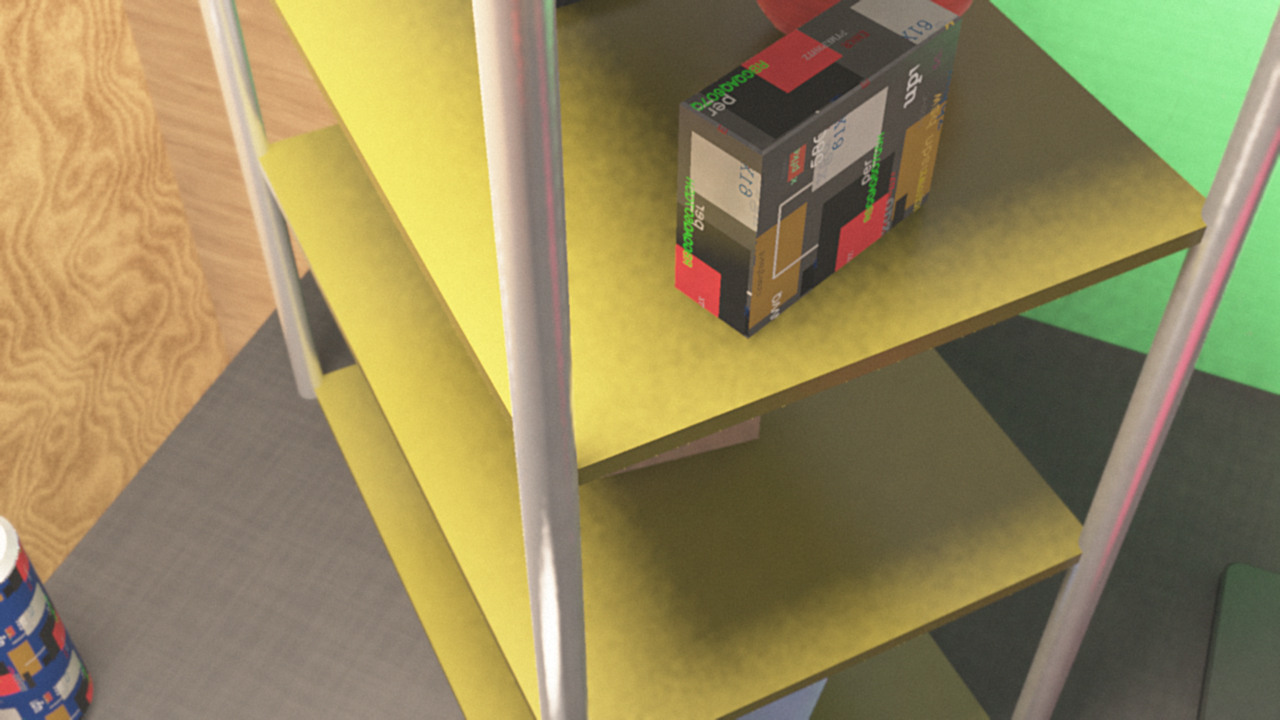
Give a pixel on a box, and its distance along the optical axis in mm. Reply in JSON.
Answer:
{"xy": [809, 154], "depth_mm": 408}

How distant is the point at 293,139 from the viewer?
0.78 meters

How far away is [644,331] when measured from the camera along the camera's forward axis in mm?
446

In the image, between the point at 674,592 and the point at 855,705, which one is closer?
the point at 674,592

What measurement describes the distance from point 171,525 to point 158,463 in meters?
0.05

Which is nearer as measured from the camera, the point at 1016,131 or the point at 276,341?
the point at 1016,131

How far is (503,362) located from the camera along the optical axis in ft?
1.44

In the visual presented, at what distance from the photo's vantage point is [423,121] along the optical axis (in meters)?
0.51

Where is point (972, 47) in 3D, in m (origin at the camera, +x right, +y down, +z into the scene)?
(0.117, -0.109, 0.536)

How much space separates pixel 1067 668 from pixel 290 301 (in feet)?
1.48

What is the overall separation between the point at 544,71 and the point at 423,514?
566 millimetres

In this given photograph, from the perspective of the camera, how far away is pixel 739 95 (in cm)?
40.6

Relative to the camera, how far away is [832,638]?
583 millimetres

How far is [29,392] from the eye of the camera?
1179 mm

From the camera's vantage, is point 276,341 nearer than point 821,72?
No

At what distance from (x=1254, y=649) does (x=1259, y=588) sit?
3.9 cm

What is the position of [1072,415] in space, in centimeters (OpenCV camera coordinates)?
(25.4, 3.3, 89.7)

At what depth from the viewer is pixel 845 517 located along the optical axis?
2.035ft
